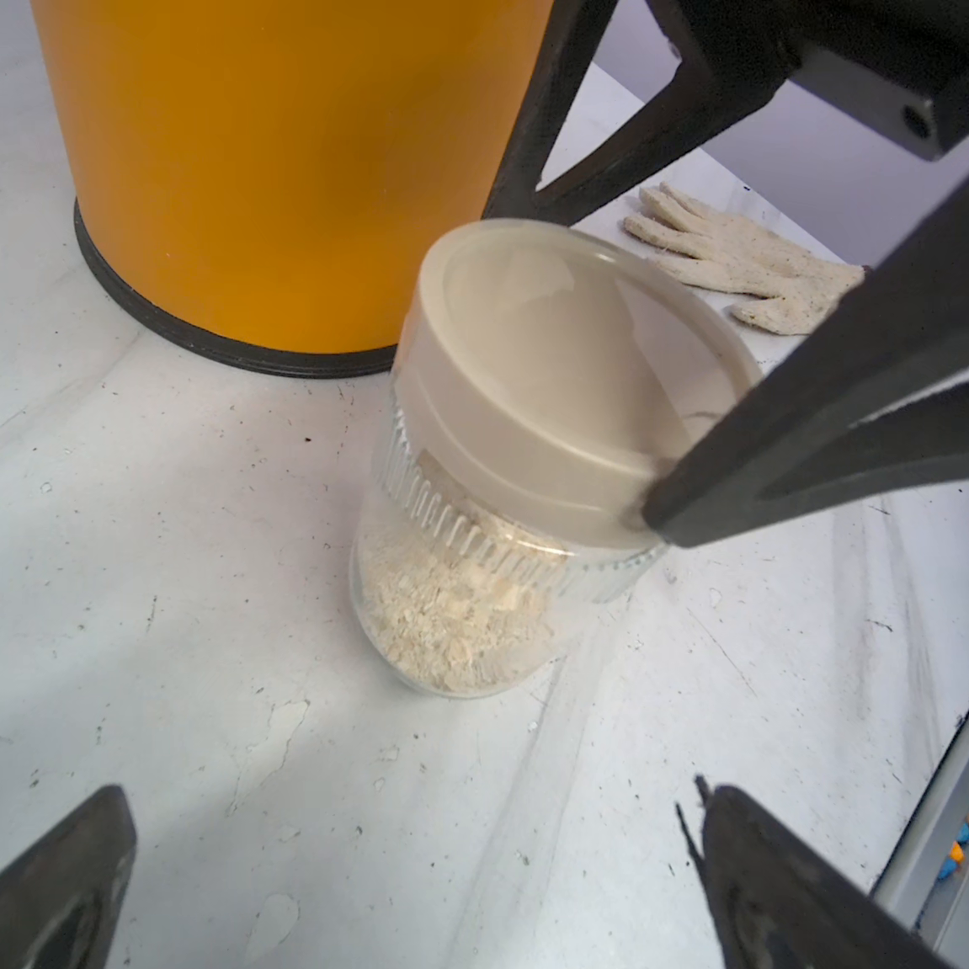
**gripper pushed 9cm where it points... still short of the orange bin located at x=279, y=176?**
yes

**Sideways, where's the orange bin located at x=279, y=176 compared to the fingertips? (in centimeters) Number only. Positive means right.**
-5.7

**Which vertical way does the arm shift, in its camera's picture, to aim straight at the orange bin located at x=279, y=176?**
up

